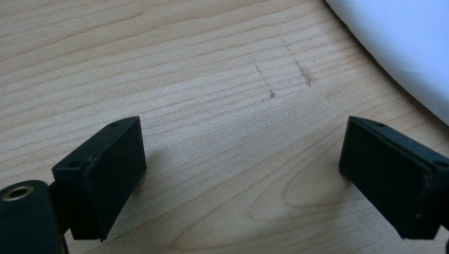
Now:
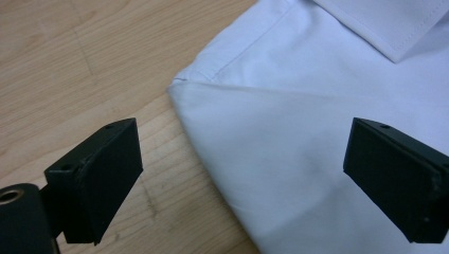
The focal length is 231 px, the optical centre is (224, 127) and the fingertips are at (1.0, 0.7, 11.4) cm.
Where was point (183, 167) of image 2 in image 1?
[333, 48]
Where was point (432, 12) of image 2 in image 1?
out of view
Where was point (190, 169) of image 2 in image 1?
[340, 51]
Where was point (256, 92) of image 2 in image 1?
out of view
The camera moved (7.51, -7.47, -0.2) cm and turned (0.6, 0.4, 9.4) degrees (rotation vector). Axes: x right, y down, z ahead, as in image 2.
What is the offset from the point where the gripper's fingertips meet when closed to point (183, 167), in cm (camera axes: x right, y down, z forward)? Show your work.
Match in image 1: (333, 48)
Lens distortion: small
Without the rotation = (333, 48) rotated by (-0.6, -0.4, -9.4) degrees = (317, 34)
Disparity in x = 317 - 183 = 134 px
Pixels from centre = 317 - 224 = 93 px
Depth = (focal length · move right - pixels from centre · move ahead) / disparity = (231 · 7.51 - 93 · (-0.2)) / 134 = (1734.81 - (-18.6)) / 134 = 1753.41 / 134 = 13.1 cm
Right of the camera = (x - centre x) · depth / focal length = (183 - 224) · 13.1 / 231 = -2.3 cm
Down from the camera = (y - centre y) · depth / focal length = (167 - 127) · 13.1 / 231 = 2.3 cm
From the fingertips = (right, down, depth) - fingertips = (-2.3, 2.3, 13.1) - (1.0, 0.7, 11.4) = (-3.3, 1.6, 1.7) cm
If I closed now, would that point be between the fingertips? no
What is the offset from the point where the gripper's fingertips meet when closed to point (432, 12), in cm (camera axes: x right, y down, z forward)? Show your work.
Match in image 1: out of view, so can't triangulate
Depth ≈ 13.6 cm
Right of the camera = (x - centre x) · depth / focal length = (432 - 224) · 13.6 / 231 = 12.2 cm
Down from the camera = (y - centre y) · depth / focal length = (12 - 127) · 13.6 / 231 = -6.8 cm
From the fingertips = (right, down, depth) - fingertips = (12.2, -6.8, 13.6) - (1.0, 0.7, 11.4) = (11.2, -7.5, 2.2) cm
If I closed now, would that point be between the fingertips? no
